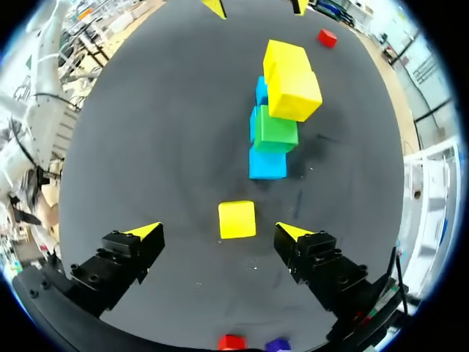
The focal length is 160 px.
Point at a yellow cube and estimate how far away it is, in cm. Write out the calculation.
Pixel: (237, 215)
Edge pixels: (219, 220), (254, 218)
Apparent size = √((254 - 219)² + (220 - 218)²) = 35 px
Real size ≈ 2.9 cm
Depth = focal length × real size / apparent size = 160 × 2.9 / 35 = 13.3 cm
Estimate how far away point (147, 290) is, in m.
0.141
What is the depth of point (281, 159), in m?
0.131
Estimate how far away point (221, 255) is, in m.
0.148
